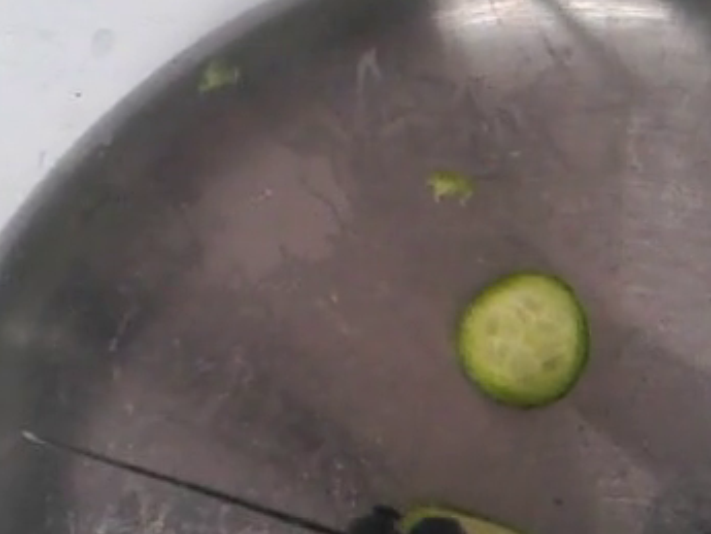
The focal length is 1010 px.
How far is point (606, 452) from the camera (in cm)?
19.5
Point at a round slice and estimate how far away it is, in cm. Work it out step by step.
Position in the image: (524, 343)
Opposite edges: (479, 387), (572, 293)
Size in the image = √((572 - 479)² + (387 - 293)²) = 132 px
Actual size ≈ 2.5 cm
Depth = focal length · actual size / size in the image = 1010 · 2.5 / 132 = 19.1 cm
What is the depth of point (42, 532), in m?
0.183
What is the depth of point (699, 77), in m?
0.201
